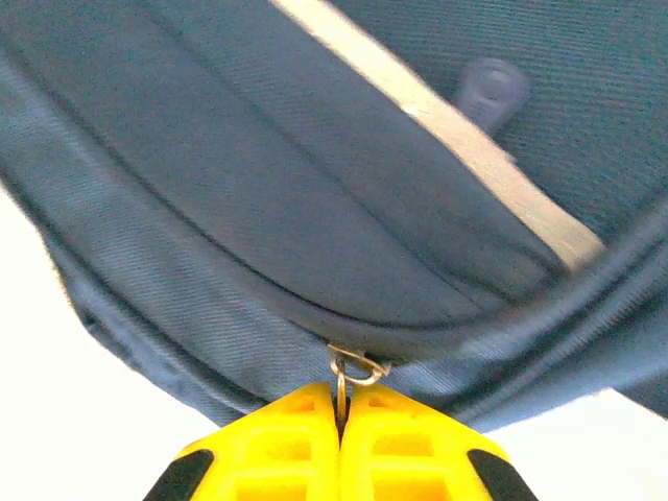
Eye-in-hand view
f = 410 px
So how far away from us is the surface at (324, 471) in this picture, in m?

0.058 m

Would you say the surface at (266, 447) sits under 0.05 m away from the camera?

No

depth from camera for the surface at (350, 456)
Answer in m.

0.062 m

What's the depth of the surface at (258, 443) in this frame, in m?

0.070 m

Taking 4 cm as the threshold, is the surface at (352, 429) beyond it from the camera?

Yes

